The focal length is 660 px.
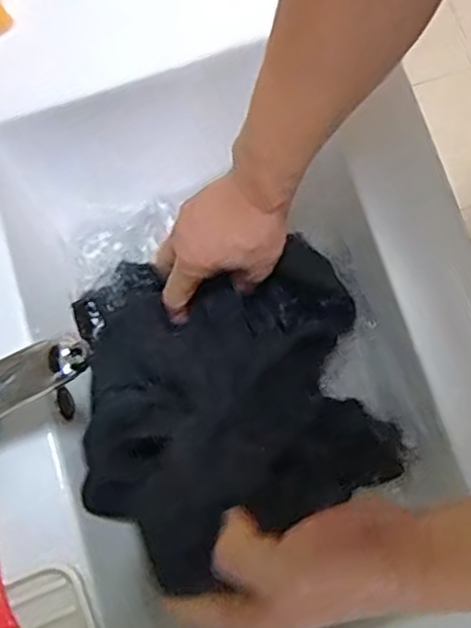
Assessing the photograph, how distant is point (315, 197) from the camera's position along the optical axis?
612 millimetres

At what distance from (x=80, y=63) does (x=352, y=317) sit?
334 mm

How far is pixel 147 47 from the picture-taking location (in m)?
0.623

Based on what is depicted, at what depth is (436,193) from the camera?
60.1 centimetres

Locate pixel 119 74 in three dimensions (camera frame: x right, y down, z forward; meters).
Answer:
(-0.103, -0.218, 0.625)

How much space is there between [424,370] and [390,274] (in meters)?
0.096

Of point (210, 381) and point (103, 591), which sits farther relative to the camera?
point (210, 381)

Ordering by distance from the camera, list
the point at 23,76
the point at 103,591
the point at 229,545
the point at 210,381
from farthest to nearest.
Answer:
the point at 23,76 > the point at 210,381 > the point at 103,591 > the point at 229,545

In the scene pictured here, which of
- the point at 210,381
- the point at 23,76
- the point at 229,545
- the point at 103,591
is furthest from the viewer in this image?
the point at 23,76

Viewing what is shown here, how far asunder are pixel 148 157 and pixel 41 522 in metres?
0.327

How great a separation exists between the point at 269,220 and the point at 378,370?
0.172m

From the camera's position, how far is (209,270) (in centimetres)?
54.4

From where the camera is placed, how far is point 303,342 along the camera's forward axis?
0.580 meters

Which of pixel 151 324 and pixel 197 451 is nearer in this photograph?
pixel 197 451

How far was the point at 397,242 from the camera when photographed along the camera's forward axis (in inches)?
23.87

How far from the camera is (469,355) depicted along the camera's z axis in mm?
569

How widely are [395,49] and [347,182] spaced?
0.666 ft

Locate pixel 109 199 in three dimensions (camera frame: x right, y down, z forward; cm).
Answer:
(-11.5, -10.8, 64.4)

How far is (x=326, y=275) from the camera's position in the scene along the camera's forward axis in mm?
606

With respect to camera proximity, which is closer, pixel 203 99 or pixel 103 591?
pixel 103 591

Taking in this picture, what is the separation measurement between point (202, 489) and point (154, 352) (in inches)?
5.04

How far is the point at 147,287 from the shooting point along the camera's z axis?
63.7cm

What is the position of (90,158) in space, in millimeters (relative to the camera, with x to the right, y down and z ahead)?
(-128, -140, 620)
